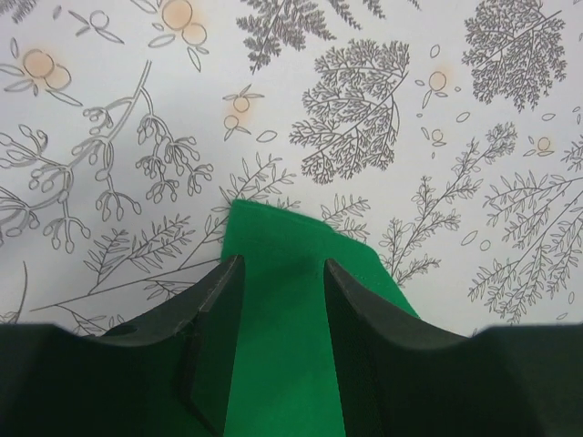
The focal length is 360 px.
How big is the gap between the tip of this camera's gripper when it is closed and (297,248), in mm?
21

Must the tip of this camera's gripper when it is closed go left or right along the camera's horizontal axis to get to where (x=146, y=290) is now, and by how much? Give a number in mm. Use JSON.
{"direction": "left", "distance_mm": 61}

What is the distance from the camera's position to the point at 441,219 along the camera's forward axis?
185 mm

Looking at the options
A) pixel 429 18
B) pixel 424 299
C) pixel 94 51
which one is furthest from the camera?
pixel 424 299

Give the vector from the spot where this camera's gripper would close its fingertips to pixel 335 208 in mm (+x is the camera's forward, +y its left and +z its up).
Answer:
(23, -26, 25)

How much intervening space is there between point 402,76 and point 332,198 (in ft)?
0.217

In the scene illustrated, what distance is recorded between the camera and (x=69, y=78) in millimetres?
142

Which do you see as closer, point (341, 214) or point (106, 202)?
point (106, 202)

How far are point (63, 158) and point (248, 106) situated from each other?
0.263 ft

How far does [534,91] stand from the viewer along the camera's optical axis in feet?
0.601

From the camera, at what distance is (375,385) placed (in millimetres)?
63

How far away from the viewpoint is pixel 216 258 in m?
0.166

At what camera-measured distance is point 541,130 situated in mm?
188

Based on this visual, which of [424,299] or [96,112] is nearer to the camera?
[96,112]

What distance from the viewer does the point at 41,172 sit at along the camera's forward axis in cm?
14.6

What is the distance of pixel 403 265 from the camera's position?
0.609 ft

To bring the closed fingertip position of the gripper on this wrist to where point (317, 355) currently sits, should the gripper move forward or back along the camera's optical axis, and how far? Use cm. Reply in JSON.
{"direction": "forward", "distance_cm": 2.6}

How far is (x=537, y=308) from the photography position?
208 millimetres

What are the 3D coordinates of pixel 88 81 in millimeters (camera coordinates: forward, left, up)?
(143, 79, 57)

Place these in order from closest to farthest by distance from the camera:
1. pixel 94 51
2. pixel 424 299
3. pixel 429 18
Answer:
pixel 94 51 < pixel 429 18 < pixel 424 299

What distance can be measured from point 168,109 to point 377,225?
11.1cm

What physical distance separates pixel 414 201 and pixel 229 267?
0.338 ft

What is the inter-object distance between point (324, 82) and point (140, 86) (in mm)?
80

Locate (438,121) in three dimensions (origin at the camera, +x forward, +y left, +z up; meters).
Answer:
(0.176, -0.076, 0.050)

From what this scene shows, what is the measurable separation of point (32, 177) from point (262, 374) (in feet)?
0.437

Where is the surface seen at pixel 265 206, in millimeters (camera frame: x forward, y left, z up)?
(165, 9, 7)

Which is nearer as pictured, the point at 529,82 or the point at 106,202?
the point at 106,202
